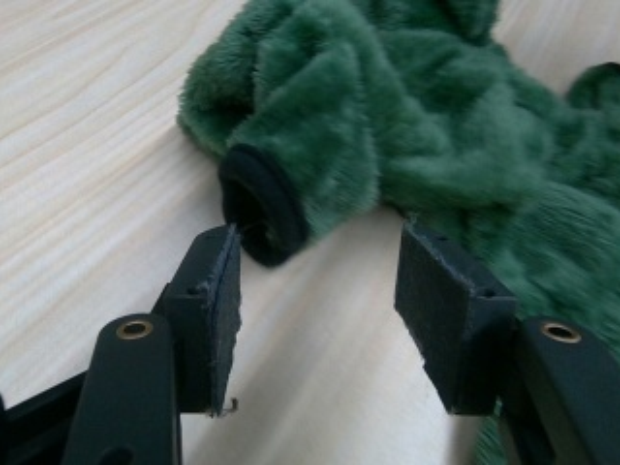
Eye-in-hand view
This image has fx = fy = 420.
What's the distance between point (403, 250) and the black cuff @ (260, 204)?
Around 2.1 inches.
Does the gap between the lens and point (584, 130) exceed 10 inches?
No.
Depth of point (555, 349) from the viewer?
Around 2.6 inches.
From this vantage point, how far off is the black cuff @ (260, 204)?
Around 5.4 inches.
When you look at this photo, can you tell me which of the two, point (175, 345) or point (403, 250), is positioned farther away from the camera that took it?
Point (403, 250).
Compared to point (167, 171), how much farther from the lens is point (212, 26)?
Around 2.3 inches.
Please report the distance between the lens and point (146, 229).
Around 6.4 inches.
